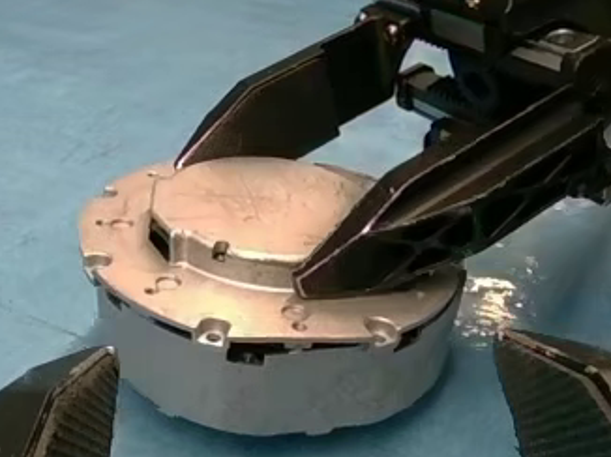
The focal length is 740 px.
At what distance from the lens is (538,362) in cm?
9.5

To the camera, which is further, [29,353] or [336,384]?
[29,353]

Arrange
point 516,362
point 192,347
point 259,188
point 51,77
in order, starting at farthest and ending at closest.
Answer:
1. point 51,77
2. point 259,188
3. point 192,347
4. point 516,362

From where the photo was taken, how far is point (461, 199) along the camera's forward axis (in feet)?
0.49

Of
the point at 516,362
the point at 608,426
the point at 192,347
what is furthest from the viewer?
the point at 192,347

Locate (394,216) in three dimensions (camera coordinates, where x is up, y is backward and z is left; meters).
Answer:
(0.002, -0.150, -0.018)

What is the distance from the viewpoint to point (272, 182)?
183 millimetres

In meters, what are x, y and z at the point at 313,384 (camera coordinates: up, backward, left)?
(-0.033, -0.150, -0.002)

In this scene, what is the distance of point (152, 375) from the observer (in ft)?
0.51

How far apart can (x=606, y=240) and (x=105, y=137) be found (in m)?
0.20

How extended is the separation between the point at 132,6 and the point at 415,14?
14.27 inches

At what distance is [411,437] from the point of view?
174mm

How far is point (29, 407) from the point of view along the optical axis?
78 mm

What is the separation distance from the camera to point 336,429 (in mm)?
174

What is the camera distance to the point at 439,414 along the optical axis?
0.592 feet

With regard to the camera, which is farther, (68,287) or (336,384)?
(68,287)

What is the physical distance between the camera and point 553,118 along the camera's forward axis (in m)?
0.17

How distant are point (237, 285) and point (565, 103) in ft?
0.27

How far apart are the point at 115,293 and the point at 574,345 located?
3.68 inches

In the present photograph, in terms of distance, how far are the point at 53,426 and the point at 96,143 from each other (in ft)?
0.82

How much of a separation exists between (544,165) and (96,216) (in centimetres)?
10.3

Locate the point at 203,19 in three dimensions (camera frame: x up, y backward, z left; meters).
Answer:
(0.139, -0.496, 0.069)
